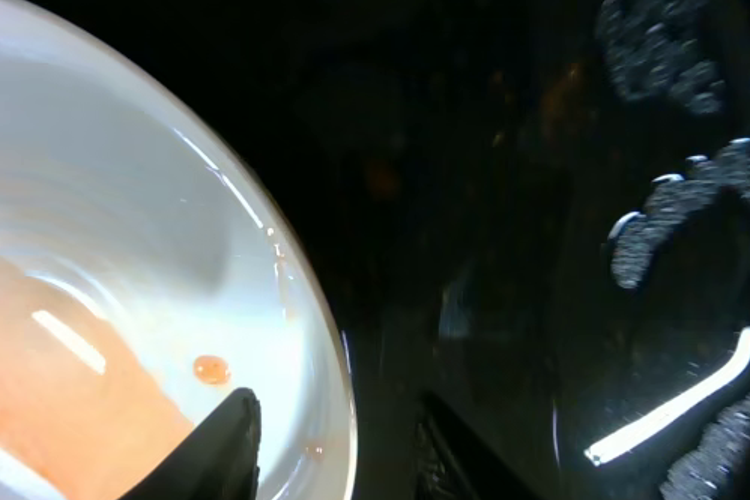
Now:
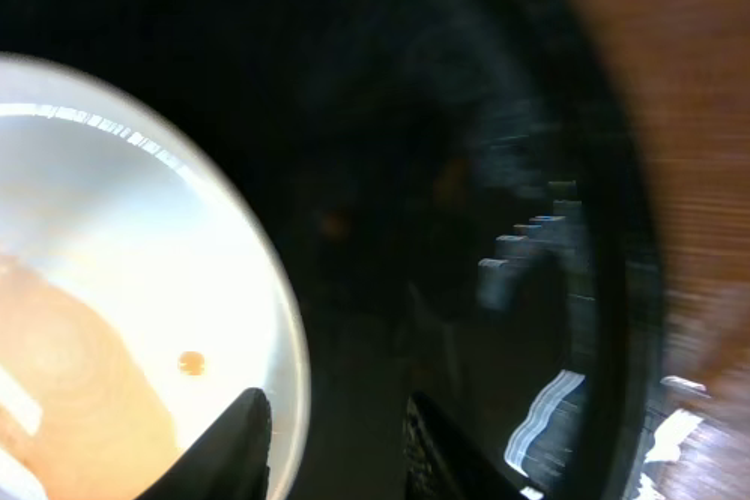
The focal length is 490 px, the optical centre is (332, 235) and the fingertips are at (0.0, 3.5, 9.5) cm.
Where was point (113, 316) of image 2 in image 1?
[110, 313]
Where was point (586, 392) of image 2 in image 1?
out of view
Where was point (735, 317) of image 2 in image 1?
out of view
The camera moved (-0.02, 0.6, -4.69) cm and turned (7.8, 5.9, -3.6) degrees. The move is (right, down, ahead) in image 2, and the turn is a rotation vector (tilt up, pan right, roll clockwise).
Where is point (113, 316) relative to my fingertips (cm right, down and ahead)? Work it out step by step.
Match in image 1: (110, 313)
Lens distortion: small
Corrected for the turn = (110, 313) rotated by (-7.8, -5.9, 3.6) degrees = (31, 373)
Parallax in x = 31 - 113 = -82 px
Pixels from centre = 31 - 332 = -301 px
Depth = (focal length · move right - pixels from centre · move ahead) / parallax = (490 · (-0.02) - (-301) · (-4.69)) / (-82) = (-9.8 - 1411.69) / (-82) = -1421.49 / (-82) = 17.3 cm
Right of the camera = (x - centre x) · depth / focal length = (113 - 332) · 17.3 / 490 = -7.7 cm
Down from the camera = (y - centre y) · depth / focal length = (316 - 235) · 17.3 / 490 = 2.9 cm
Offset = (right, down, depth) - fingertips = (-7.7, 2.9, 17.3) - (0.0, 3.5, 9.5) = (-7.7, -0.6, 7.8) cm
Between the fingers? no
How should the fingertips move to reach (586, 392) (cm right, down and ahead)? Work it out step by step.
Match in image 1: out of view, so can't triangulate
Depth by eye ≈ 15.5 cm
Right of the camera = (x - centre x) · depth / focal length = (586 - 332) · 15.5 / 490 = 8.0 cm
Down from the camera = (y - centre y) · depth / focal length = (392 - 235) · 15.5 / 490 = 5.0 cm
Offset = (right, down, depth) - fingertips = (8.0, 5.0, 15.5) - (0.0, 3.5, 9.5) = (8.0, 1.5, 6.0) cm
Between the fingers? no
